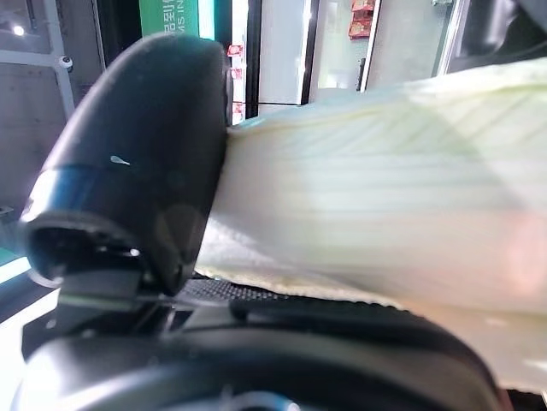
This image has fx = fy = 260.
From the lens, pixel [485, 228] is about 0.071 metres away.
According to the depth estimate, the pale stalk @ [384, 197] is 0.075 metres from the camera.
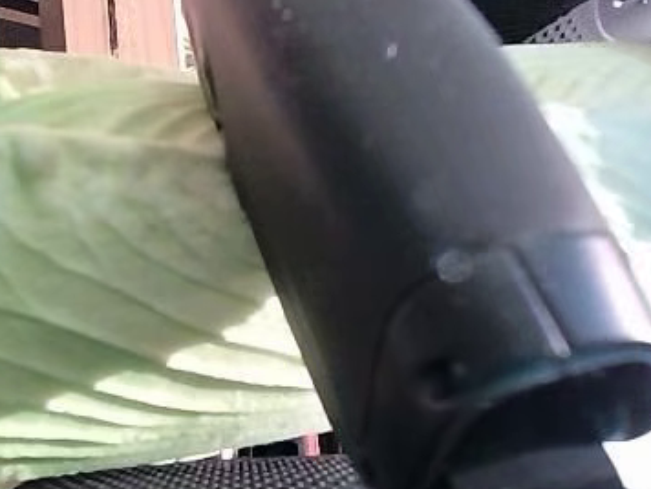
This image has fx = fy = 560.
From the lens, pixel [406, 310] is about 0.057 metres away.
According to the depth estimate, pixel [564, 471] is 0.060 metres from the camera.
